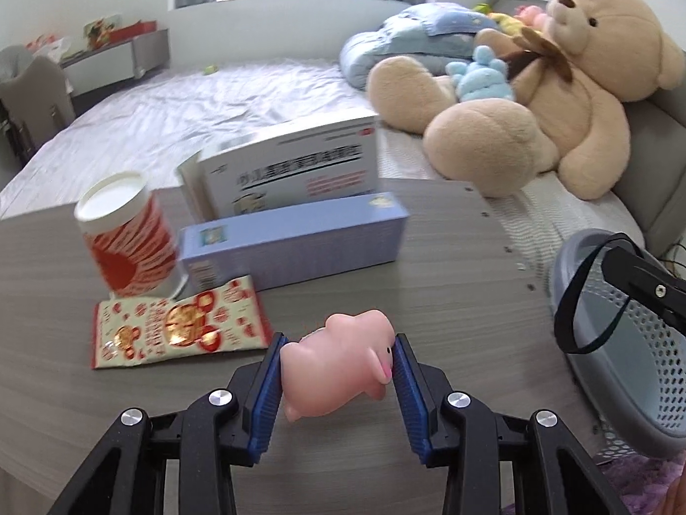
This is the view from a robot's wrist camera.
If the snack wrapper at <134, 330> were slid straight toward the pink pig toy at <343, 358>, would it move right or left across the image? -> Right
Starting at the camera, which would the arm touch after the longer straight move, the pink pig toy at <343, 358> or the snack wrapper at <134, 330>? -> The snack wrapper
